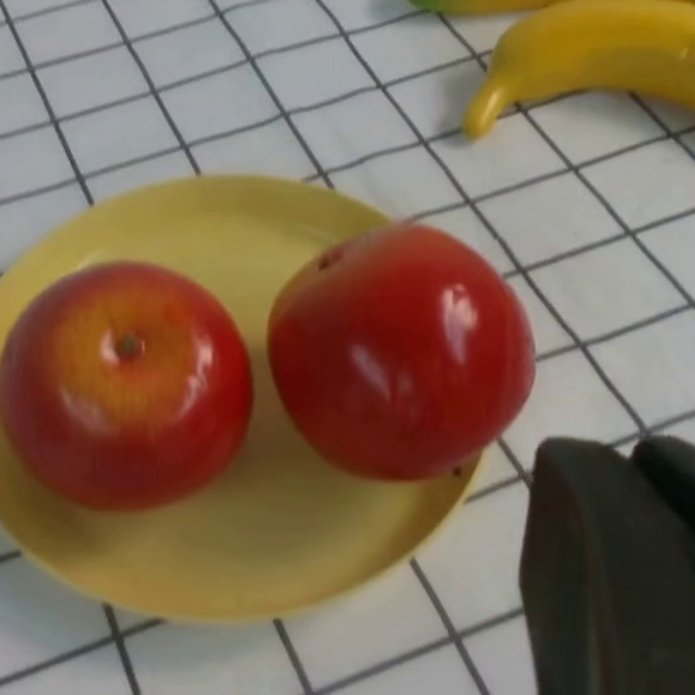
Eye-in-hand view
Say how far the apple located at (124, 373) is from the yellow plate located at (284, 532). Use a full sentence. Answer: The real-world distance between the apple located at (124, 373) and the yellow plate located at (284, 532) is approximately 8.8 cm.
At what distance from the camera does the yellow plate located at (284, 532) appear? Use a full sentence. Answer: The yellow plate located at (284, 532) appears at a camera distance of 34.3 cm.
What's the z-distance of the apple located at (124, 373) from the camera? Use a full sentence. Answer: The apple located at (124, 373) sits 29.6 cm from the camera.
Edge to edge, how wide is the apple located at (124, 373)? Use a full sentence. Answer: The estimated width of the apple located at (124, 373) is 7.6 cm.
